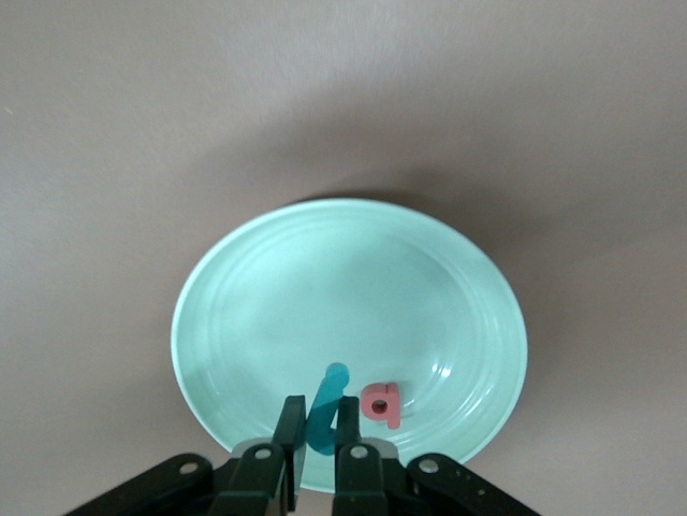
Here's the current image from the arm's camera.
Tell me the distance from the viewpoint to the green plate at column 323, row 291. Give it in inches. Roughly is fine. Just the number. 9
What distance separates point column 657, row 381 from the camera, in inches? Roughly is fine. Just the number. 10
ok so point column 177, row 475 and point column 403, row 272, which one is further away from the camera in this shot point column 403, row 272
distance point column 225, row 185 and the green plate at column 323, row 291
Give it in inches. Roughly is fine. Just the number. 3
